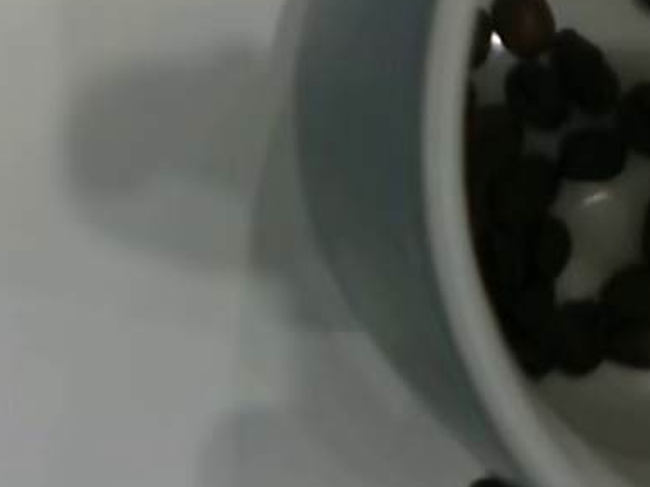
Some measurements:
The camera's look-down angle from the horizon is 83°.
